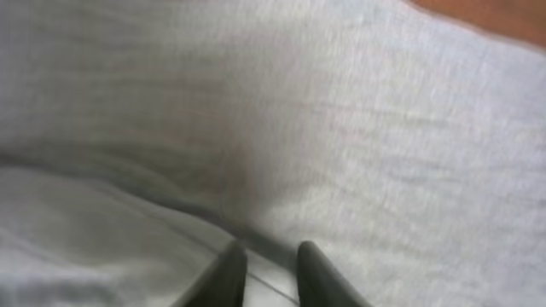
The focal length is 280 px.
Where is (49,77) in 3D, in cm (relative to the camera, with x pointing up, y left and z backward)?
(4.2, 12.2, -15.1)

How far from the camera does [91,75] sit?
0.503ft

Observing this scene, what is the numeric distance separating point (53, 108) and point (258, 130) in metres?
0.11

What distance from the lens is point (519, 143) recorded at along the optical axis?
0.17 metres

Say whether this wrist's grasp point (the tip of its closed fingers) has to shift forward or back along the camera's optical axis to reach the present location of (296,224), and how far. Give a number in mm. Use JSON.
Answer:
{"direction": "forward", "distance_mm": 52}

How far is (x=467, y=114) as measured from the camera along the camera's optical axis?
16.8 centimetres

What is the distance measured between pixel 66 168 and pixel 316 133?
0.443 feet

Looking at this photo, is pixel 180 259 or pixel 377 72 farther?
pixel 377 72

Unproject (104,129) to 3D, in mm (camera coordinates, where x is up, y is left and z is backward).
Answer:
(13, 90, -148)

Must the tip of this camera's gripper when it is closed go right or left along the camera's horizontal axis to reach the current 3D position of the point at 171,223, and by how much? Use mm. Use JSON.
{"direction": "left", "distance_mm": 51}

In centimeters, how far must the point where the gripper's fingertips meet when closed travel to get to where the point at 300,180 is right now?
6.3

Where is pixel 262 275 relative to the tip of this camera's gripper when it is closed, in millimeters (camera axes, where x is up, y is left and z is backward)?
(-28, 4, -46)

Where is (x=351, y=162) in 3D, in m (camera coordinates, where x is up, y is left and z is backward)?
(-0.005, -0.046, -0.156)

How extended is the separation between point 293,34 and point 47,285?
18.6cm

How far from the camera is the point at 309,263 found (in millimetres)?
74

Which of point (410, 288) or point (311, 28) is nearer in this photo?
point (410, 288)

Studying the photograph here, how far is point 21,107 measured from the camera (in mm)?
147

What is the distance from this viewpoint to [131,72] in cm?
15.6

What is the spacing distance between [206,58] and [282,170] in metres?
0.08

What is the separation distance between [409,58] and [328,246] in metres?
0.12

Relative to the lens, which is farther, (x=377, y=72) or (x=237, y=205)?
(x=377, y=72)

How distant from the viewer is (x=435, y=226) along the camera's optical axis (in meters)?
0.15

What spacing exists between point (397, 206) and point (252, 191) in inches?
3.19

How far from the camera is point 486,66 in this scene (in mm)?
175

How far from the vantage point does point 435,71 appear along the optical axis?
172 millimetres
